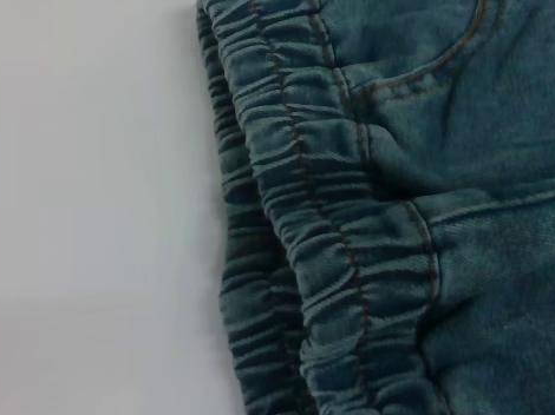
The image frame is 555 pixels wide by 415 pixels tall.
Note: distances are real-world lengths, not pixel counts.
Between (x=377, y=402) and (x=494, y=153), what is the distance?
106 mm

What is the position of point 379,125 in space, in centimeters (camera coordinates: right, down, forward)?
(3.9, -3.2, 27.7)

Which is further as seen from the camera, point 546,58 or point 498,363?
point 546,58

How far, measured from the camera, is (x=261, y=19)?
294 millimetres

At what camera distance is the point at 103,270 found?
10.30 inches

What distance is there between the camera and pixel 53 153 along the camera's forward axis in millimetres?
281

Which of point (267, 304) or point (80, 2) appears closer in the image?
point (267, 304)

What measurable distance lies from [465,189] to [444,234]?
23 mm

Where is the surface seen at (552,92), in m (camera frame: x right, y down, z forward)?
(0.110, -0.046, 0.292)

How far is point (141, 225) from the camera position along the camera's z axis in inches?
10.58

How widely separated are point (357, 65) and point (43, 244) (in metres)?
0.140

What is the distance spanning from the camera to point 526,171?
267 millimetres

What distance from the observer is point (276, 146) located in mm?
264

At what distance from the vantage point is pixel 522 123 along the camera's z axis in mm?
285

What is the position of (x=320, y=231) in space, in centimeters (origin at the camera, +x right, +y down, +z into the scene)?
(1.5, 0.8, 24.6)

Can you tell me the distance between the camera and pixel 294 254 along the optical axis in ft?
0.787

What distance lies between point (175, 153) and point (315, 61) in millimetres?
67

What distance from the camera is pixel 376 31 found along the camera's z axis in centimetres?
29.8

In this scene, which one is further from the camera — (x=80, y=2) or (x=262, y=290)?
(x=80, y=2)

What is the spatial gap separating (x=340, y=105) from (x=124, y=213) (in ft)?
0.305

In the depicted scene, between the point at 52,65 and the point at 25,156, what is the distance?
1.69 inches
